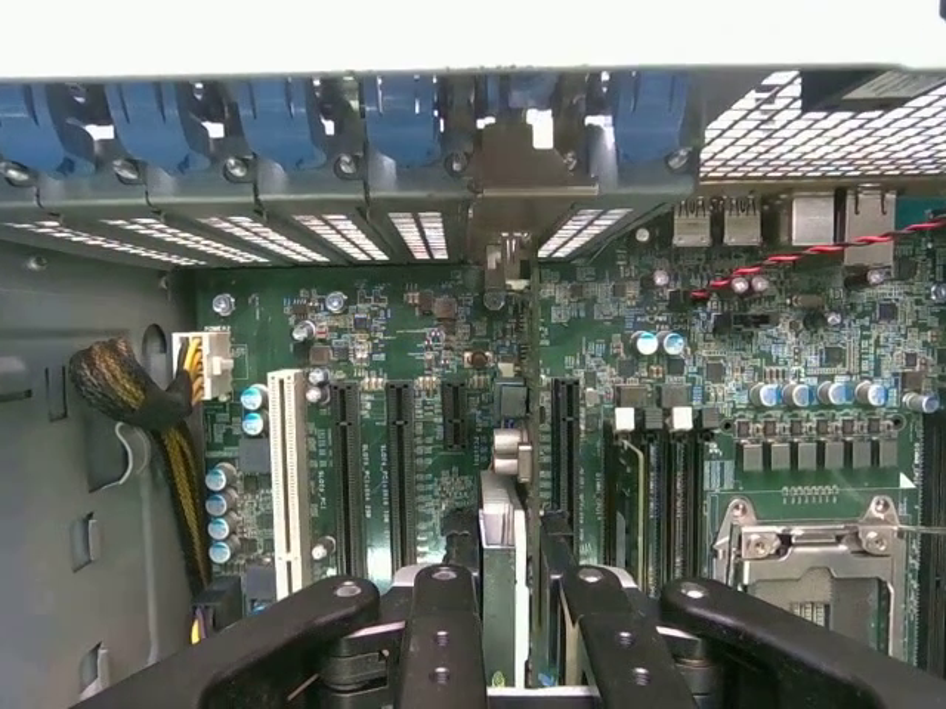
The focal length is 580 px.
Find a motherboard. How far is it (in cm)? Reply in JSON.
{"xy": [720, 412], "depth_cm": 22.0}
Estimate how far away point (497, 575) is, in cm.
13.5
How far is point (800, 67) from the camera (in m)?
0.068
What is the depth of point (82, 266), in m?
0.161
